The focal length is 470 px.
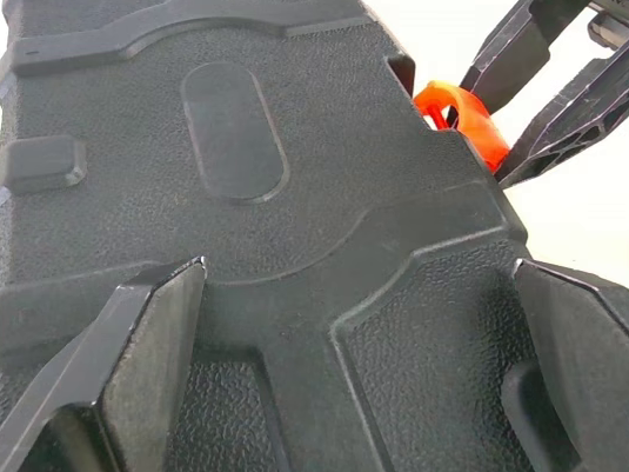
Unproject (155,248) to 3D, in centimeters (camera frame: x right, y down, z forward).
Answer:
(-3.6, 0.3, 10.8)

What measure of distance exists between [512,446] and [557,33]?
5.83 inches

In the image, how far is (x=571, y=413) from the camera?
0.259 ft

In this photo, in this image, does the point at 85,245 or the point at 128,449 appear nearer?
the point at 128,449

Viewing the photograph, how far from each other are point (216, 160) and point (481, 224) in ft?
0.229

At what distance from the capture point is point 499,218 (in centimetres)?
11.7

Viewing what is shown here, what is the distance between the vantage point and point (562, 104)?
0.141 meters

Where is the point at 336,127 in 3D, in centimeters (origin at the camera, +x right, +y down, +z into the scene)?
(0.6, -3.1, 13.3)

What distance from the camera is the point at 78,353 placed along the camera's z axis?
0.065 metres

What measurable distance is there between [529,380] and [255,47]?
0.409ft

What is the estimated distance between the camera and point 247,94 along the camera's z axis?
5.47 inches

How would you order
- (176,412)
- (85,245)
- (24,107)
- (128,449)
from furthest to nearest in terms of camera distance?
(24,107) > (85,245) > (176,412) > (128,449)

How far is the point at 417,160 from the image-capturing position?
0.416 ft

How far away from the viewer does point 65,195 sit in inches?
4.54

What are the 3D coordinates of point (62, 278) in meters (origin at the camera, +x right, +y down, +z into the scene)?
(-0.054, 0.009, 0.101)

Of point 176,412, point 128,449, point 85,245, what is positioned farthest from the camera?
point 85,245

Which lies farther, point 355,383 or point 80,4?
point 80,4

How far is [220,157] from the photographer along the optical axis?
0.124m

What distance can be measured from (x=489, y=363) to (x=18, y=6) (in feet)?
0.619

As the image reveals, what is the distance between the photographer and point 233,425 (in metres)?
0.088

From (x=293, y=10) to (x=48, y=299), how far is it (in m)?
0.121

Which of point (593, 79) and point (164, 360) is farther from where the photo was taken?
point (593, 79)

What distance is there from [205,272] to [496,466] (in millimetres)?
71
